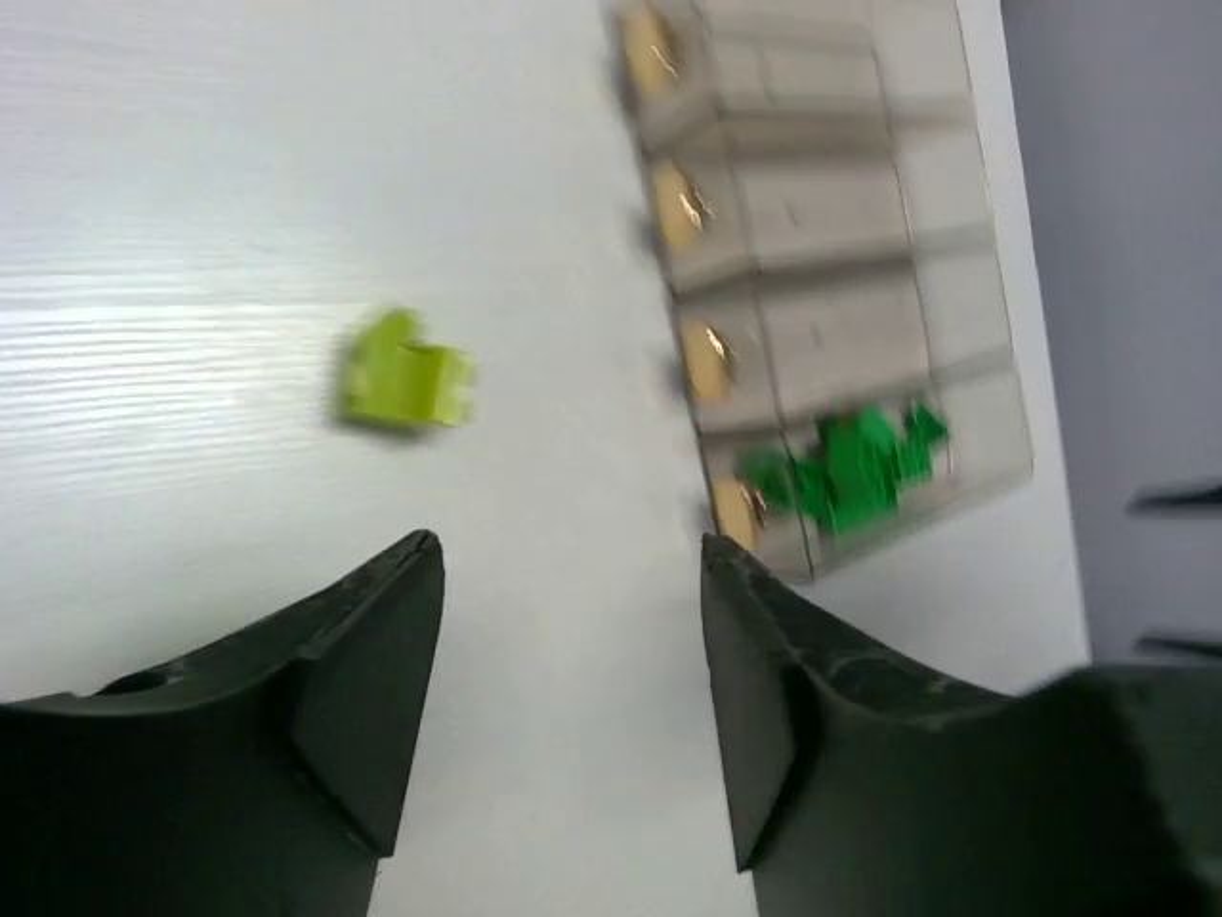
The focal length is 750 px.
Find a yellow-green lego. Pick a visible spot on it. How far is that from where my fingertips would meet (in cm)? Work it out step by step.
Where the fingertips would meet: at (569, 550), depth ≈ 14.9 cm
Yellow-green lego: at (409, 383), depth ≈ 30.0 cm
Forward = object depth − fingertip depth = 30.0 − 14.9 = 15.1 cm
Right of the fingertips ≈ -7.0 cm
Down from the fingertips ≈ -5.0 cm
Total distance = √(forward² + right² + down²) = √(15.1² + (-7.0)² + (-5.0)²) = 17.4 cm
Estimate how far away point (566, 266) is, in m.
0.38
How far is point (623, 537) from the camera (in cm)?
39.5
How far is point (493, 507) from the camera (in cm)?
35.8
